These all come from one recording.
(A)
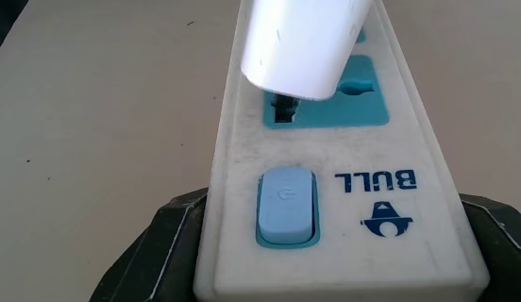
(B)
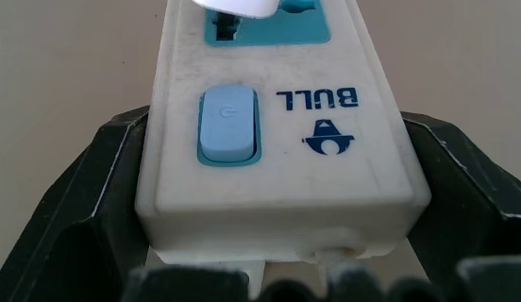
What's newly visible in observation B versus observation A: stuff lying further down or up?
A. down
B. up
A
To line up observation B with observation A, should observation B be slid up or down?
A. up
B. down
B
